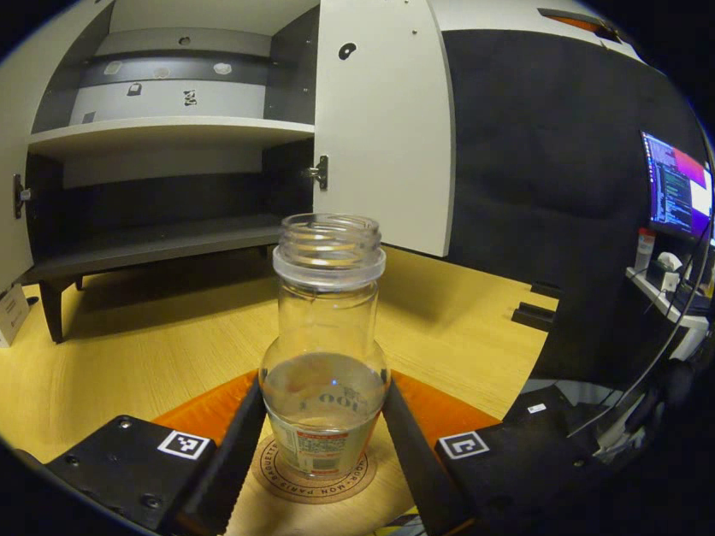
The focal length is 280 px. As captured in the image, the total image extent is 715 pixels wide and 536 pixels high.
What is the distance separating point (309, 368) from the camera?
0.330 feet

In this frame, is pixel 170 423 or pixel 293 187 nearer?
pixel 170 423

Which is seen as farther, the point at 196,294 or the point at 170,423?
the point at 196,294

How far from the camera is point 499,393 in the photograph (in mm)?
251

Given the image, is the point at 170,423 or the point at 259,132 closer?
the point at 170,423

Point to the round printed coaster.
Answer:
(316, 488)

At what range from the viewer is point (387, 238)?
1.120ft

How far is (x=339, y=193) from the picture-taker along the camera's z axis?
15.50 inches

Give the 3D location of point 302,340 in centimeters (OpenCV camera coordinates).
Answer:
(-2.0, 3.2, 10.0)

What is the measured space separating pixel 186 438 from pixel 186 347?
0.286 metres

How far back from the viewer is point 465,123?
980mm

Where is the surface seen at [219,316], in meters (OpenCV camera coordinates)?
(-0.211, 0.088, 0.378)

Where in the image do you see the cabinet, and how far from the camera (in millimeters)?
(163,129), 251 millimeters

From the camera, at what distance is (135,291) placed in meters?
0.404

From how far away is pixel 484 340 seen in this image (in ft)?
1.182

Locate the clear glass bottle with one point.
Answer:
(323, 348)

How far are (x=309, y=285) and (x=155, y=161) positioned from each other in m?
0.559

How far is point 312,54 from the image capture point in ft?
1.231

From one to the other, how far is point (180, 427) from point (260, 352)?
248 millimetres

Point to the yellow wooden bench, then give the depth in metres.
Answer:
(155, 348), 0.271 metres

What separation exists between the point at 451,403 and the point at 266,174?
1.992 ft
